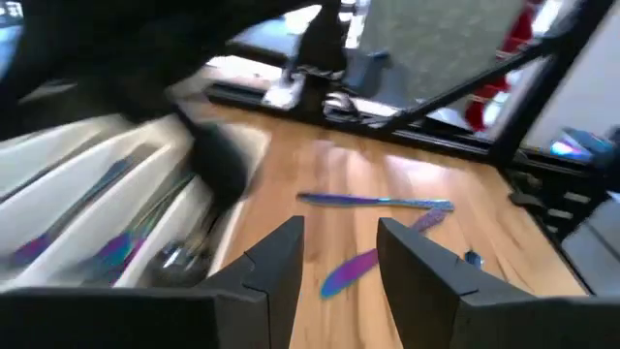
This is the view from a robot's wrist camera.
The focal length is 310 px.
I'd like the distance from the camera to the point at (394, 40). Answer in cm. Return JSON.
Answer: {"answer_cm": 222.0}
Out of the point at (171, 171) and the point at (393, 326), which is closer in? Return JSON.
Answer: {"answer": "point at (393, 326)"}
How far is the point at (513, 199) from the point at (394, 40)? Answer in cm. Return JSON.
Answer: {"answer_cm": 201.3}
How far apart, point to point, are the point at (171, 171) and the point at (393, 326)? Answer in cm. Return JSON.
Answer: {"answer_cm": 30.0}
Distance of the point at (55, 111) from the lens? Answer in cm. Return JSON.
Answer: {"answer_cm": 14.3}
